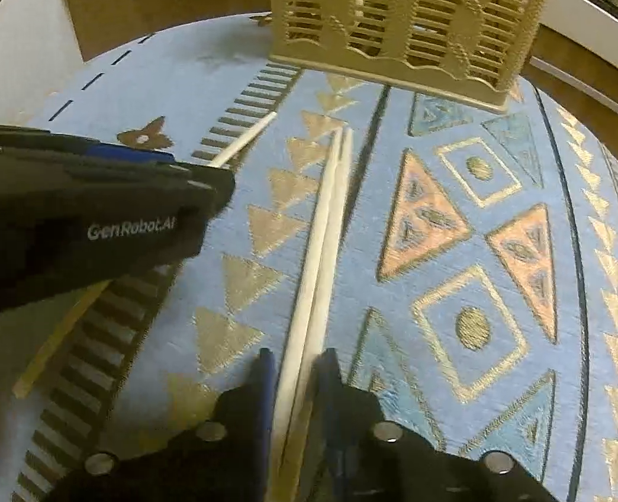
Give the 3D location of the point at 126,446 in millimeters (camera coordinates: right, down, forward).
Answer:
(-66, 70, 107)

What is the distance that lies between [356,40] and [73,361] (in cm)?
24.8

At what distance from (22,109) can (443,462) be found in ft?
1.98

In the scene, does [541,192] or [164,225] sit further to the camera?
[541,192]

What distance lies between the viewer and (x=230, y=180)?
0.506 ft

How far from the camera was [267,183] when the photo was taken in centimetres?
17.8

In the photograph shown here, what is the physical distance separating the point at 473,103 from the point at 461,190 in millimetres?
96

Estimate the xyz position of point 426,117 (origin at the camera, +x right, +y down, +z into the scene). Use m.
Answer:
(0.076, -0.088, 0.218)

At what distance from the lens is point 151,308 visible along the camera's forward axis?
0.14m

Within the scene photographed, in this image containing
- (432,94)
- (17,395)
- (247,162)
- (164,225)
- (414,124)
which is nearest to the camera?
(164,225)

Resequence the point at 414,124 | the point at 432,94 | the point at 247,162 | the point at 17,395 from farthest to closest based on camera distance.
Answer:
the point at 432,94
the point at 414,124
the point at 247,162
the point at 17,395

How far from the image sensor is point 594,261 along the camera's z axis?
0.534ft

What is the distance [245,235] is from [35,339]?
110mm

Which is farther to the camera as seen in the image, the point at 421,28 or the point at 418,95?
the point at 418,95

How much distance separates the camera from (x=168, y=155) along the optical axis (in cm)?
14.4

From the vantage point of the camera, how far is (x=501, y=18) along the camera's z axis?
17.3 cm

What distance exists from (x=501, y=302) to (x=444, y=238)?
0.132 ft

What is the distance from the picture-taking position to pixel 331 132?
202 millimetres

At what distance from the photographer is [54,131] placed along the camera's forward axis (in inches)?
8.15

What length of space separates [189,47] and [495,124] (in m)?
0.25

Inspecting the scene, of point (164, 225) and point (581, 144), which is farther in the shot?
point (581, 144)

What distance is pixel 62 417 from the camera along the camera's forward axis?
4.28 inches

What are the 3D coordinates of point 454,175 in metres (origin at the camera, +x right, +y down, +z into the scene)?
(0.081, -0.043, 0.189)
